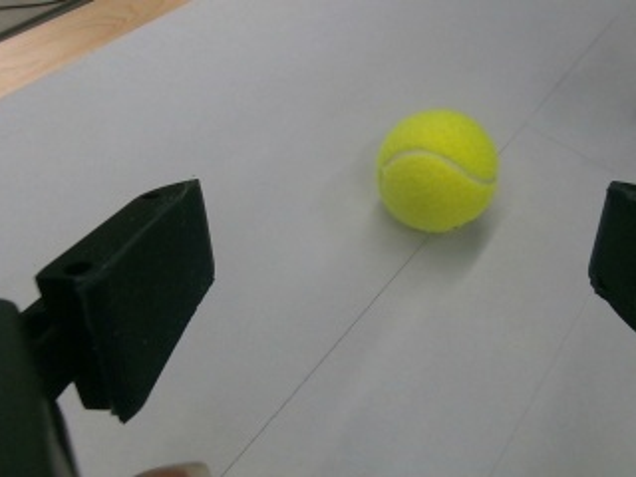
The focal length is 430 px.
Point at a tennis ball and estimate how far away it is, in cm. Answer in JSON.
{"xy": [436, 161], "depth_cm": 20.8}
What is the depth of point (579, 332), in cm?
22.6
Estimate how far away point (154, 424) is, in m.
0.187
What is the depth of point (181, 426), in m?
0.188
